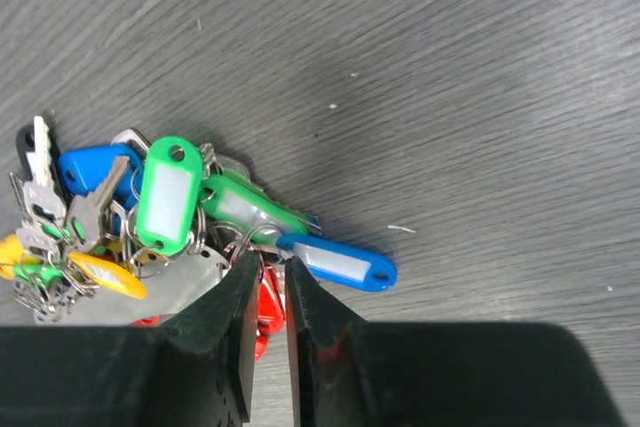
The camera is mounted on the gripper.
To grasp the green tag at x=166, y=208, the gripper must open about 2.2 cm.
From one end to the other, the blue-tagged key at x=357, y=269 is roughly 4.7 cm.
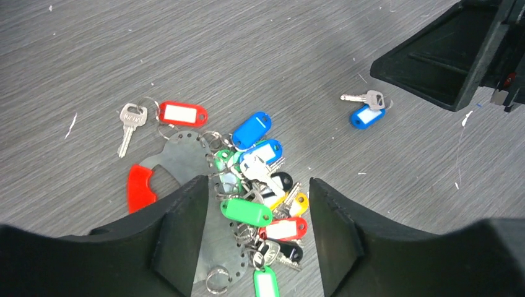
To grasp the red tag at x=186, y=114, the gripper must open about 2.2 cm.
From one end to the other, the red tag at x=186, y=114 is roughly 4.6 cm.
